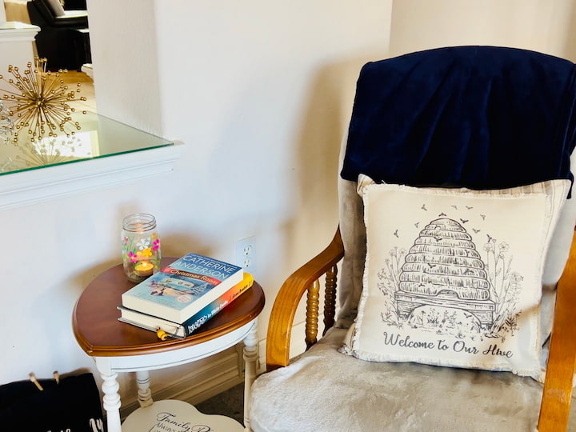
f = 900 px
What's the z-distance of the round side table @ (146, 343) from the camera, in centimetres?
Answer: Somewhere near 162.3 centimetres.
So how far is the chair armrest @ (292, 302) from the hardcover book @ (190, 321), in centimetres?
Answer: I get 20.8 centimetres.
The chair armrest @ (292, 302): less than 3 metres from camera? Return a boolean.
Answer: true
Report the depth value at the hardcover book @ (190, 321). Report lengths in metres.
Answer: It's 1.653 metres away.
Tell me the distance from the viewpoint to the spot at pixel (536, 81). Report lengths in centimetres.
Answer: It's roughly 181.8 centimetres from the lens.
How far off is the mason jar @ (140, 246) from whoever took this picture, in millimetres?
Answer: Roughly 1803 millimetres from the viewpoint.
